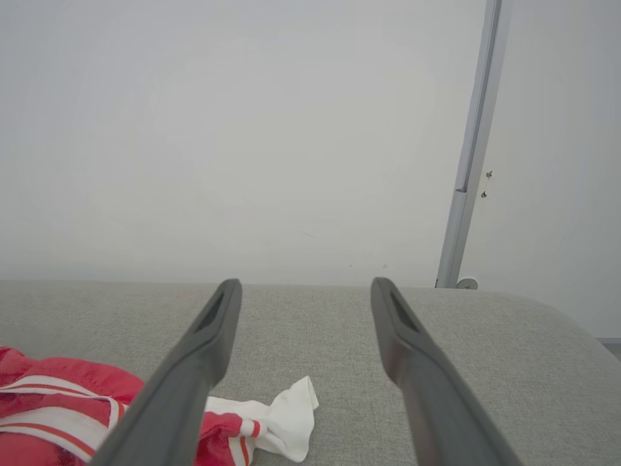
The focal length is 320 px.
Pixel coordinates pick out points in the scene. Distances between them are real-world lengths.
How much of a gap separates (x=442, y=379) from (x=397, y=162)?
1.728 feet

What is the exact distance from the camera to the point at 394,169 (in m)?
0.564

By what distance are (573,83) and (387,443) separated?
654 millimetres

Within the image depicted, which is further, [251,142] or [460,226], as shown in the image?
[460,226]

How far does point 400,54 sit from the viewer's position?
50.2 cm

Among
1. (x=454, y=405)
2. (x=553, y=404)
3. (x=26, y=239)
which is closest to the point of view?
(x=454, y=405)

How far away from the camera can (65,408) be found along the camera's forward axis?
21.5cm

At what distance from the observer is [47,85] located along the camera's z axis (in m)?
0.492

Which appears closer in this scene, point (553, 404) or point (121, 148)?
point (553, 404)

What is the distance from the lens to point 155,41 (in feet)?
1.571

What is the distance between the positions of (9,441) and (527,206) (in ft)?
2.582

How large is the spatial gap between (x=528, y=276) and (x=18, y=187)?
1018 mm

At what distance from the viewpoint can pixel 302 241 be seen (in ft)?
1.994

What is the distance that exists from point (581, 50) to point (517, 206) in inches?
10.97

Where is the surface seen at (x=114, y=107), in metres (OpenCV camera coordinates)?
(-0.320, -0.204, 0.509)

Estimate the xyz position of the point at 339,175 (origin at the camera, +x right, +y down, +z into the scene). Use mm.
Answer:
(50, -101, 564)

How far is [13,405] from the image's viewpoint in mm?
219

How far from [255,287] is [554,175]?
59.4cm

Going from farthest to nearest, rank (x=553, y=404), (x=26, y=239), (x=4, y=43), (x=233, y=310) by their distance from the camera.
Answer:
(x=26, y=239)
(x=4, y=43)
(x=553, y=404)
(x=233, y=310)

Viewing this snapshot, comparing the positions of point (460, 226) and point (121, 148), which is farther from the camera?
point (460, 226)

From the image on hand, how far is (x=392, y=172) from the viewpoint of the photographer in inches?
22.25

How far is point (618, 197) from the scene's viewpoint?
63.7cm

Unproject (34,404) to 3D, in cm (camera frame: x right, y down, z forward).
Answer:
(-19.8, 12.4, 21.8)
